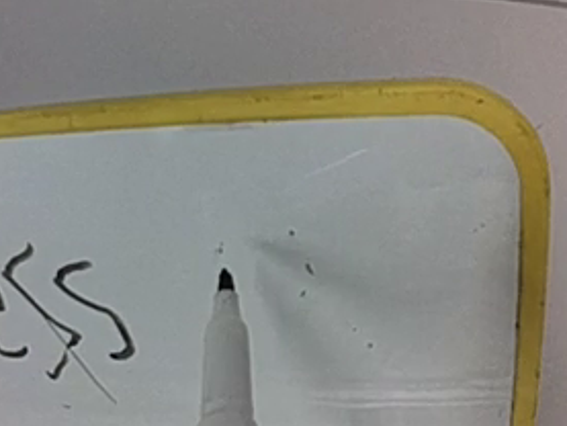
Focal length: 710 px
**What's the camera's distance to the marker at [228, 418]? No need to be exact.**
About 11 cm.

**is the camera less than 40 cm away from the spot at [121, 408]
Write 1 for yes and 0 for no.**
1

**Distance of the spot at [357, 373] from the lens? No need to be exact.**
About 16 cm.

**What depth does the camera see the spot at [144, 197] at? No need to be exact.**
About 15 cm.

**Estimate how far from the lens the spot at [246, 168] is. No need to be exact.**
About 14 cm.

